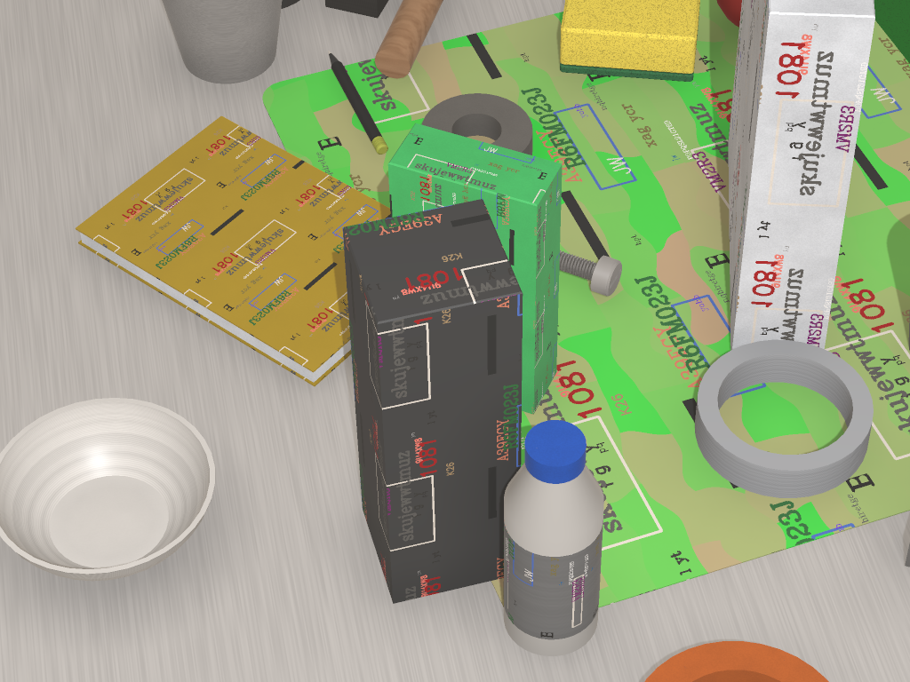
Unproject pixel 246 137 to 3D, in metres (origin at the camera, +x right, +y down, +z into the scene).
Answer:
(-0.134, -0.131, 1.450)

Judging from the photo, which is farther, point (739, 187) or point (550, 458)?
point (739, 187)

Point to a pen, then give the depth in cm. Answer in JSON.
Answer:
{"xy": [358, 105], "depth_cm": 147.8}

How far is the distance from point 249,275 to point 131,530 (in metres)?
0.195

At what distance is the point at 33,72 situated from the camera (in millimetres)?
1519

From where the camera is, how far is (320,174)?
4.674 ft

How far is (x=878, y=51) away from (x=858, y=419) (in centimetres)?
35.6

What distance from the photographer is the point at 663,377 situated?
1.320 meters

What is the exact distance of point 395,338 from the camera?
1.062m

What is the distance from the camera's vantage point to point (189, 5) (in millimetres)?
1449

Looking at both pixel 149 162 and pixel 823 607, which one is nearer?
pixel 823 607

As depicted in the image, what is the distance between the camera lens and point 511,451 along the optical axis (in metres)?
1.146

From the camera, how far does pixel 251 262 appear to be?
1372 millimetres

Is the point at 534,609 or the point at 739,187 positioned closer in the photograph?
the point at 534,609

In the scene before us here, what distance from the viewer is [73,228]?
1415 mm

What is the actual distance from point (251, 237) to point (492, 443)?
311mm

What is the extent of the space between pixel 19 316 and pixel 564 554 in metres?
0.415

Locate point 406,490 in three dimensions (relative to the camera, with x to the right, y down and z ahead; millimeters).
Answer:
(-25, 76, 1145)
